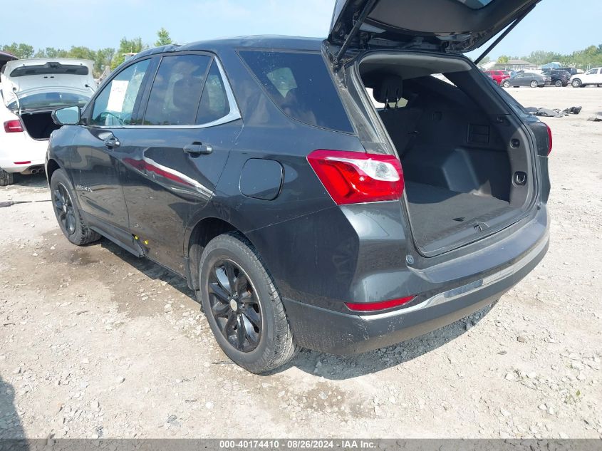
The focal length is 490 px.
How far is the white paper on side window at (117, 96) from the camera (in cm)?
381.1
